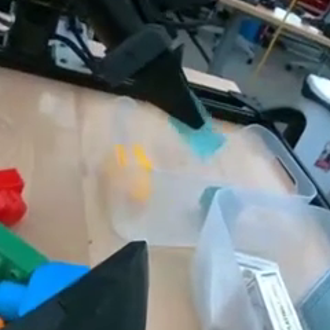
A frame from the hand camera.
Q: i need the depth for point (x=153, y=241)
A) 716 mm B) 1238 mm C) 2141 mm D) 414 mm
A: D) 414 mm
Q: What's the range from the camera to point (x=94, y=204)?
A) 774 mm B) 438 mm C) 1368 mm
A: B) 438 mm
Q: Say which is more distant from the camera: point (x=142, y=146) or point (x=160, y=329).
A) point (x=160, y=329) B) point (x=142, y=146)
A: B) point (x=142, y=146)
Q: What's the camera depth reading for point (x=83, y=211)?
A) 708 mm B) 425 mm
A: B) 425 mm
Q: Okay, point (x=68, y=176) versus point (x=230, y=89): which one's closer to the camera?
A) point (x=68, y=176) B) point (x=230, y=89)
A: A) point (x=68, y=176)
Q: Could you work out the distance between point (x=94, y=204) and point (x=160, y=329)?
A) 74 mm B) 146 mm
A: B) 146 mm
